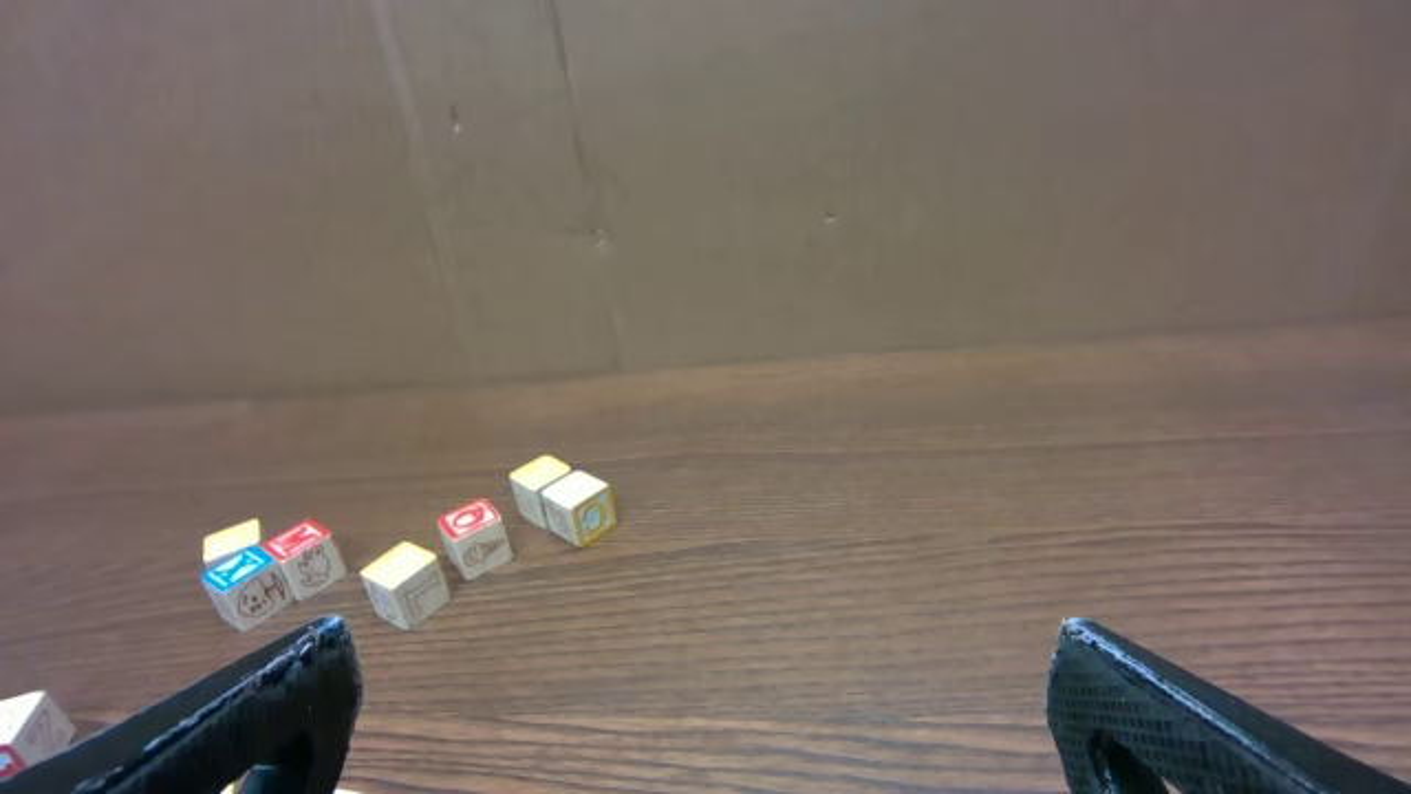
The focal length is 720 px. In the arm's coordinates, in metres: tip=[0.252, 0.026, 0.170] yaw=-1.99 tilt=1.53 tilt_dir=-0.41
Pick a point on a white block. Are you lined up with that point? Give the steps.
White block: at (472, 526)
Spot straight below the gripper: below the picture
Error right in the picture ≈ -0.153 m
Error up in the picture ≈ 0.259 m
Picture right, in the arm's axes = (cos(yaw), sin(yaw)) = (cos(-1.99), sin(-1.99)) = (-0.407, -0.913)
Picture up, in the arm's axes = (-sin(yaw), cos(yaw)) = (0.913, -0.407)
Move = error right × picture right + error up × picture up = -0.153 × (-0.407, -0.913) + 0.259 × (0.913, -0.407) = (0.299, 0.034) m
New position = tip + move = (0.252, 0.026) + (0.299, 0.034) = (0.551, 0.060) m
Distance to move = √(0.299² + 0.034²) = 0.301 m
Lined up (within 0.02 m)? 0.301 ≥ 0.02, so no
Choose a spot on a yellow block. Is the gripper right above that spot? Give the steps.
Yellow block: at (404, 561)
Spot straight below the gripper: below the picture
Error right in the picture ≈ -0.182 m
Error up in the picture ≈ 0.232 m
Picture right, in the arm's axes = (cos(yaw), sin(yaw)) = (cos(-1.99), sin(-1.99)) = (-0.407, -0.913)
Picture up, in the arm's axes = (-sin(yaw), cos(yaw)) = (0.913, -0.407)
Move = error right × picture right + error up × picture up = -0.182 × (-0.407, -0.913) + 0.232 × (0.913, -0.407) = (0.286, 0.072) m
New position = tip + move = (0.252, 0.026) + (0.286, 0.072) = (0.538, 0.098) m
Distance to move = √(0.286² + 0.072²) = 0.295 m
Lined up (within 0.02 m)? 0.295 ≥ 0.02, so no
